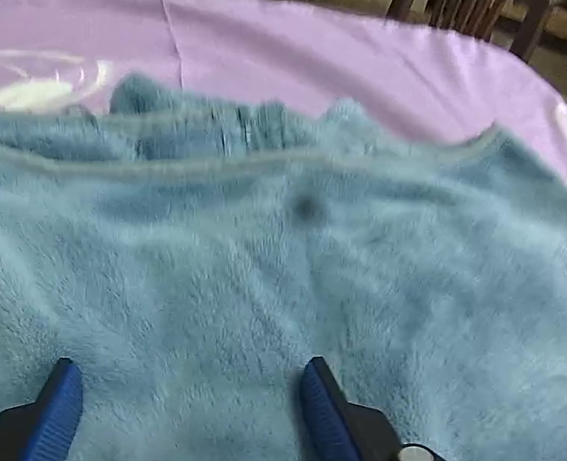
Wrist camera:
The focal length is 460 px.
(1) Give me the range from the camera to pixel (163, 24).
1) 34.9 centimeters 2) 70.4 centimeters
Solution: 1
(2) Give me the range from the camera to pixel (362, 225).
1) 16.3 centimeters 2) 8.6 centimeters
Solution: 1
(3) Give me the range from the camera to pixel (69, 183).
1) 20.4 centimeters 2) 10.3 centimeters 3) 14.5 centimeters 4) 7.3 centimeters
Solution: 3
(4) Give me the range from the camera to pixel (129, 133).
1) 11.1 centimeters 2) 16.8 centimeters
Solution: 2
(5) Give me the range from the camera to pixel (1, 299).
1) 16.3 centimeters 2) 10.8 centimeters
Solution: 2
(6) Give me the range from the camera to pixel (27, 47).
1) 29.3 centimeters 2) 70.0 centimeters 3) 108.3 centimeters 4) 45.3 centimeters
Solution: 1
